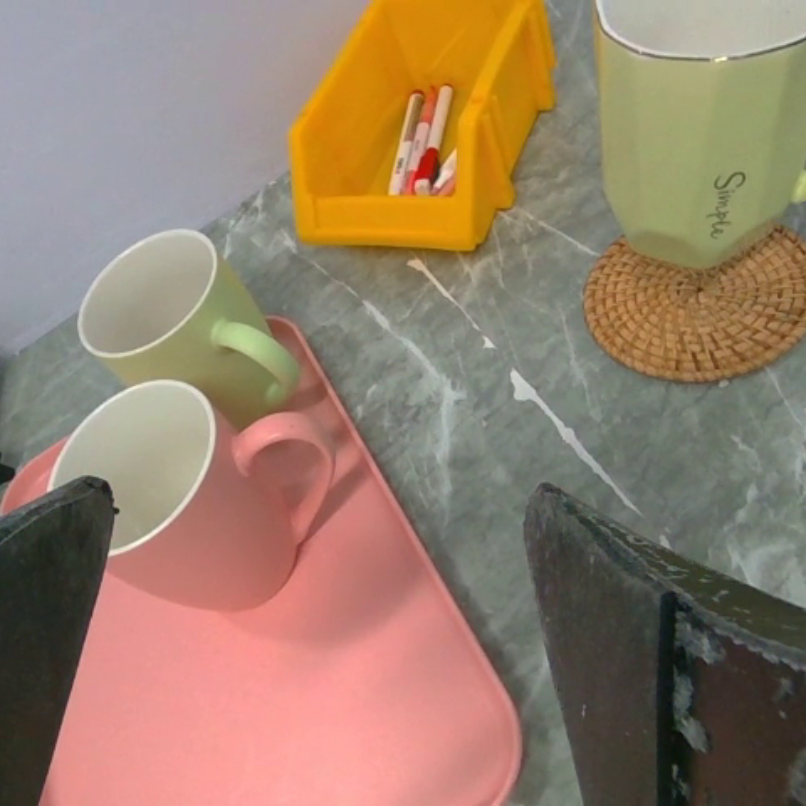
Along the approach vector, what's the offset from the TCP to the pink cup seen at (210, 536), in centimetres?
Estimated 6.3 centimetres.

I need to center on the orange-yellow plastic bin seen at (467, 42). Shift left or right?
Right, judging by the image.

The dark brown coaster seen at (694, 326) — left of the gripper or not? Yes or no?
No

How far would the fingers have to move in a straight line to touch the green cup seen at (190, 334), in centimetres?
I'd put it at 20.6 centimetres.

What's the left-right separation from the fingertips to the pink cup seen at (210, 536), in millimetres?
Looks like 48 millimetres left.

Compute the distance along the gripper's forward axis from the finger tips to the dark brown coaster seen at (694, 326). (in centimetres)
Approximately 16.7 centimetres.

